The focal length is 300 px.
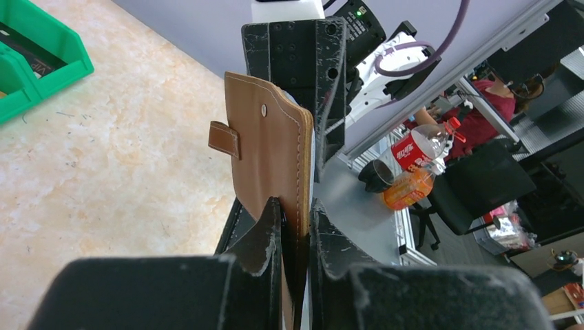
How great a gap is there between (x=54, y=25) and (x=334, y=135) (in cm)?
54.6

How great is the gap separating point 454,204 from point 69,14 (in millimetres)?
2677

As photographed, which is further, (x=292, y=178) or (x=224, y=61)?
(x=224, y=61)

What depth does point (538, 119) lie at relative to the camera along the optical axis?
14.139ft

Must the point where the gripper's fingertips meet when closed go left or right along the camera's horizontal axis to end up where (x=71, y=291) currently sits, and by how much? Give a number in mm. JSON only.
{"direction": "left", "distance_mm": 24}

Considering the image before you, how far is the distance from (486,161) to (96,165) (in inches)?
111.10

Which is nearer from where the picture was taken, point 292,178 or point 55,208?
point 292,178

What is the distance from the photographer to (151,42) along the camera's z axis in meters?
0.731

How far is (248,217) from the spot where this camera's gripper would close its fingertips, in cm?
48.0

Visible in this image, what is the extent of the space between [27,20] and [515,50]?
1.119 meters

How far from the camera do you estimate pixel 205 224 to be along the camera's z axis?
54.9cm

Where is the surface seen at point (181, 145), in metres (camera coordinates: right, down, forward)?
(-0.238, -0.041, 0.613)

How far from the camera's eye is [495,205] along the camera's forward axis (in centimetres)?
246.1

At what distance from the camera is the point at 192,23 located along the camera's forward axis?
80.2cm

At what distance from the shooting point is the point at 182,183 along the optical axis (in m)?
0.566

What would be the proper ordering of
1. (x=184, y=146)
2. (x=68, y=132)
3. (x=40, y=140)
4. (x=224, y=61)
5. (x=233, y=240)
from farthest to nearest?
(x=224, y=61), (x=184, y=146), (x=68, y=132), (x=40, y=140), (x=233, y=240)

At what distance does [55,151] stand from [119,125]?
11.6cm

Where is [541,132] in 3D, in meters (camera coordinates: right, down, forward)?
(3.519, -0.470, 4.226)

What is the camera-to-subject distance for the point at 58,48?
51.8cm

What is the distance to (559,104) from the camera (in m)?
4.157

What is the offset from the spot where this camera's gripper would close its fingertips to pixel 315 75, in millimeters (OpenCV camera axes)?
(15, -88, 80)

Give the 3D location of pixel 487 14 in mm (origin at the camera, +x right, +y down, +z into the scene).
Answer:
(458, -363, 705)

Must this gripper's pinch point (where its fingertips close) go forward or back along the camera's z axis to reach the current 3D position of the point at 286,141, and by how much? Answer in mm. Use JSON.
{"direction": "back", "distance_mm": 21}

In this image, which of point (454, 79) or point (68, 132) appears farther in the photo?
point (454, 79)

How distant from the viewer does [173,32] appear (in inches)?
32.01

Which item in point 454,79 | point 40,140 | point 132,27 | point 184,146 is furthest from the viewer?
point 454,79

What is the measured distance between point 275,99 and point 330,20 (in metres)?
0.113
